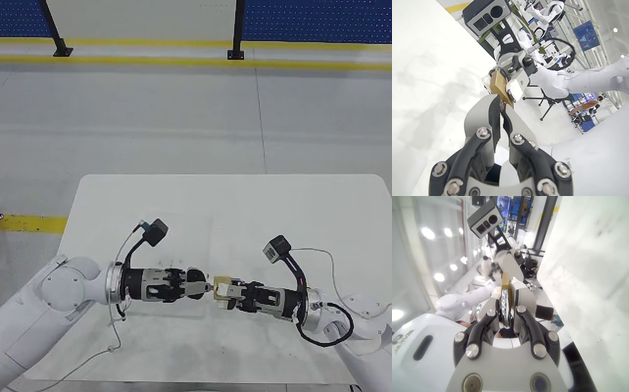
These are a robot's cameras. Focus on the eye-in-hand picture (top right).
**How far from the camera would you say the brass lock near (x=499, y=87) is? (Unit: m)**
0.140

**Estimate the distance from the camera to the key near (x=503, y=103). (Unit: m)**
0.128

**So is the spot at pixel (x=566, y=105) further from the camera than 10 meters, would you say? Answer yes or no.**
No

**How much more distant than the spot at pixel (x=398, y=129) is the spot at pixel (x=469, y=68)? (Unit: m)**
0.268

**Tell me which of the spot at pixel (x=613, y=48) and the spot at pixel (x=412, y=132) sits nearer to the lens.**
spot at pixel (x=412, y=132)

